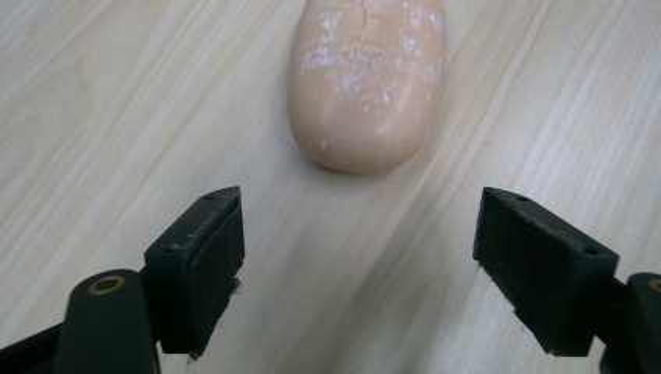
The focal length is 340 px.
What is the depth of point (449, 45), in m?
0.15
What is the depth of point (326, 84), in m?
0.12
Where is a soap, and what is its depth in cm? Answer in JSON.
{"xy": [364, 83], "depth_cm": 11.6}
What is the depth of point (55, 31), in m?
0.16
